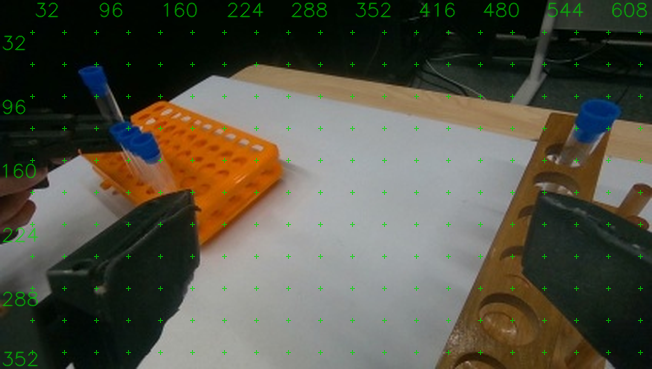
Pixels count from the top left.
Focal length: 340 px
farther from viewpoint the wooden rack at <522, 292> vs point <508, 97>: Point <508, 97>
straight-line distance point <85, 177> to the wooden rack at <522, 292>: 50.3 cm
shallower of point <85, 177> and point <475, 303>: Point <475, 303>
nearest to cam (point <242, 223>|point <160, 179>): Point <160, 179>
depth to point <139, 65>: 102.5 cm
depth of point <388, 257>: 27.0 cm
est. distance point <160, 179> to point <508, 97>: 160.9 cm
